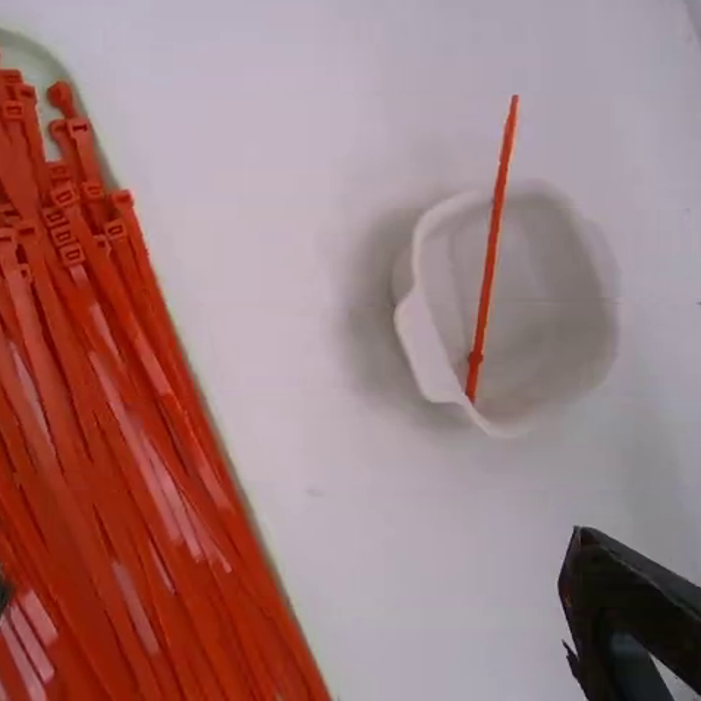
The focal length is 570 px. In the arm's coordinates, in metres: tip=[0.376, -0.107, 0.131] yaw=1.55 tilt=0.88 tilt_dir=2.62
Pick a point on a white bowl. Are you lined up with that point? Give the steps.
White bowl: pixel (568, 307)
Where the gripper would land if it went straight down: (85, 541)
Gap right in the picture ≈ 0.333 m
Gap up in the picture ≈ 0.158 m
Picture right, in the arm's axes = (cos(yaw), sin(yaw)) = (cos(1.55), sin(1.55)) = (0.021, 1.000)
Picture up, in the arm's axes = (-sin(yaw), cos(yaw)) = (-1.000, 0.021)
Move = gap right × picture right + gap up × picture up = 0.333 × (0.021, 1.000) + 0.158 × (-1.000, 0.021) = (-0.151, 0.336) m
Target = tip + move = (0.376, -0.107) + (-0.151, 0.336) = (0.225, 0.229) m
Distance to move = √((-0.151)² + 0.336²) = 0.368 m
Lined up (within 0.02 m)? 0.368 ≥ 0.02, so no
